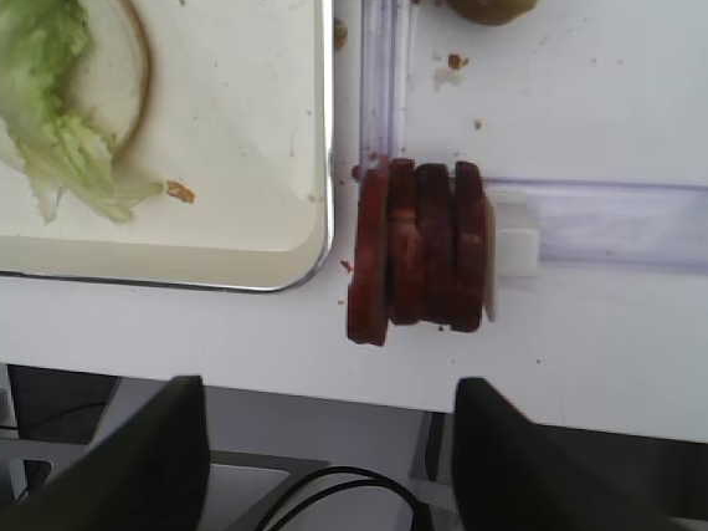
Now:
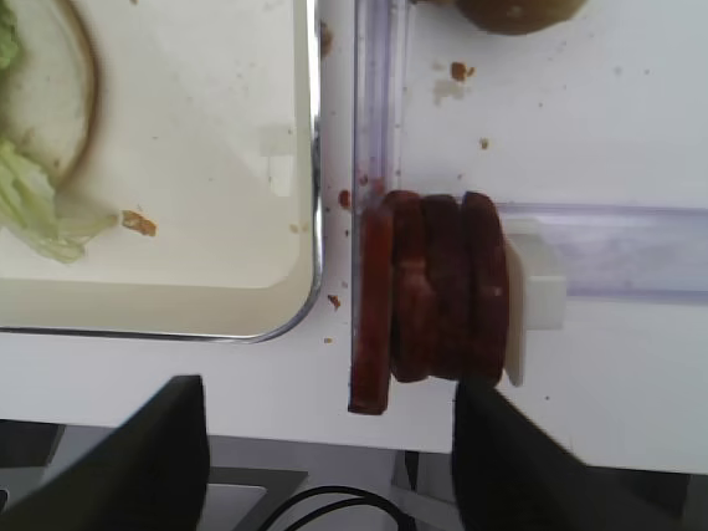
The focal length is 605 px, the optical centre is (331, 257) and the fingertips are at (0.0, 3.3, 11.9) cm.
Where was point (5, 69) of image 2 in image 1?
[77, 56]
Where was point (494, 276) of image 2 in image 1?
[473, 226]
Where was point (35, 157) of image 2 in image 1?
[97, 130]
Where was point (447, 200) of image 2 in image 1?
[440, 167]
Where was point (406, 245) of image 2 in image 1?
[399, 198]
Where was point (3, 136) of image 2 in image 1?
[72, 111]
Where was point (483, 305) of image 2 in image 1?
[464, 250]
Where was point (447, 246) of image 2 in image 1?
[435, 201]
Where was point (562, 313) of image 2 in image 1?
[536, 265]
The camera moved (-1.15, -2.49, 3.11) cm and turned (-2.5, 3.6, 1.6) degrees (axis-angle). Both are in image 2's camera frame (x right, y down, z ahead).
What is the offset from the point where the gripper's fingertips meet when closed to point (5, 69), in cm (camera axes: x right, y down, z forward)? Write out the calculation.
Same point in image 1: (77, 56)
Lens distortion: small
Without the rotation = (77, 56) rotated by (2.5, -3.6, -1.6) degrees = (20, 28)
Disparity in y = 28 - 69 = -41 px
Pixels from centre = 28 - 257 = -229 px
Depth = (focal length × move down - pixels from centre × move ahead) / disparity = (605 × (-2.49) - (-229) × 3.11) / (-41) = (-1506.45 - (-712.19)) / (-41) = -794.26 / (-41) = 19.4 cm
Right of the camera = (x - centre x) × depth / focal length = (5 - 331) × 19.4 / 605 = -10.5 cm
Down from the camera = (y - centre y) × depth / focal length = (69 - 257) × 19.4 / 605 = -6.0 cm
Offset = (right, down, depth) - fingertips = (-10.5, -6.0, 19.4) - (0.0, 3.3, 11.9) = (-10.5, -9.3, 7.5) cm
Between the fingers? no
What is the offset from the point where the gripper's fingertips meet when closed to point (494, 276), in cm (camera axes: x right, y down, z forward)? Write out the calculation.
Same point in image 1: (473, 226)
Lens distortion: small
Without the rotation = (473, 226) rotated by (2.5, -3.6, -1.6) degrees = (433, 197)
Disparity in y = 197 - 276 = -79 px
Pixels from centre = 197 - 257 = -60 px
Depth = (focal length × move down - pixels from centre × move ahead) / disparity = (605 × (-2.49) - (-60) × 3.11) / (-79) = (-1506.45 - (-186.6)) / (-79) = -1319.85 / (-79) = 16.7 cm
Right of the camera = (x - centre x) × depth / focal length = (494 - 331) × 16.7 / 605 = 4.5 cm
Down from the camera = (y - centre y) × depth / focal length = (276 - 257) × 16.7 / 605 = 0.5 cm
Offset = (right, down, depth) - fingertips = (4.5, 0.5, 16.7) - (0.0, 3.3, 11.9) = (4.5, -2.8, 4.8) cm
Between the fingers? no
